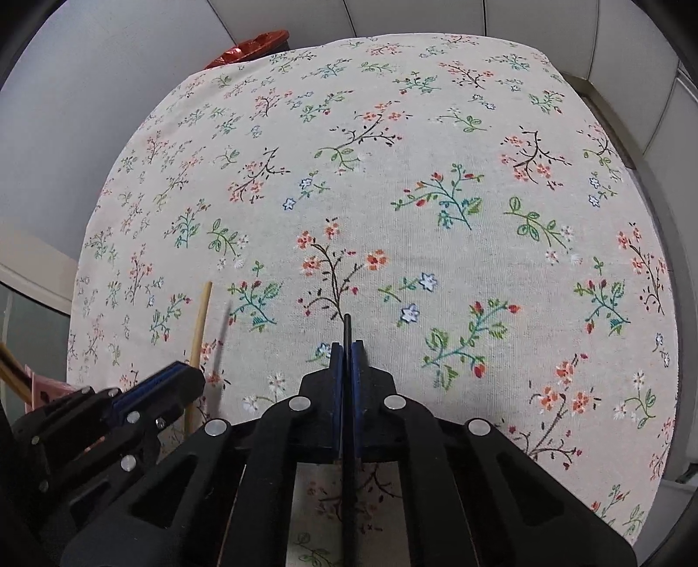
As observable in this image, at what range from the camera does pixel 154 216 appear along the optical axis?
21.7 cm

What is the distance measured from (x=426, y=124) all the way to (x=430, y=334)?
0.14 m

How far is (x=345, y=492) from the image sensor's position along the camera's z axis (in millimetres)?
97

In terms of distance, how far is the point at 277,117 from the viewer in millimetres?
209

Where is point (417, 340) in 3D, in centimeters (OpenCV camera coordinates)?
(3.1, 2.5, 11.8)

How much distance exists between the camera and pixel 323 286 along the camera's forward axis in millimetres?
141

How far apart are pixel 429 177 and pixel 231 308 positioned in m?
0.14

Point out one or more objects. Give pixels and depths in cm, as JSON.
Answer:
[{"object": "black chopstick", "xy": [347, 327], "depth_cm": 12.8}]

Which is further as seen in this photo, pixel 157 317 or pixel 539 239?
pixel 157 317

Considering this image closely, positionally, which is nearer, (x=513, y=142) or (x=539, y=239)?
(x=539, y=239)

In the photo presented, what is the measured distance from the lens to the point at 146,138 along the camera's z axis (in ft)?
0.90

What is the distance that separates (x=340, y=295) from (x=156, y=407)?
108mm

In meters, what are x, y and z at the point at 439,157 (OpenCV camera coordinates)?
(0.056, -0.080, 0.148)

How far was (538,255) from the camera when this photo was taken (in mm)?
113

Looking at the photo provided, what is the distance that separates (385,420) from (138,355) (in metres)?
0.21

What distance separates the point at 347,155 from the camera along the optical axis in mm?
167

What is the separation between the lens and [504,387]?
99mm

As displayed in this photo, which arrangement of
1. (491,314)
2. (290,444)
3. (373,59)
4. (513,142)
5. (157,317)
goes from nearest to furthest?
(290,444) < (491,314) < (513,142) < (157,317) < (373,59)
